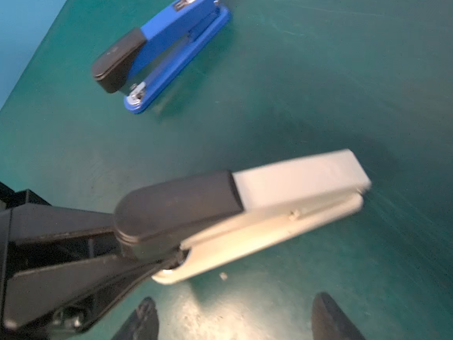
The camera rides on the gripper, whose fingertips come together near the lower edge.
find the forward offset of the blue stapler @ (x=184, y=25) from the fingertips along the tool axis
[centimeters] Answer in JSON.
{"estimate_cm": 23.1}
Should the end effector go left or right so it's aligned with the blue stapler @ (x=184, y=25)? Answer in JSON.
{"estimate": "left"}
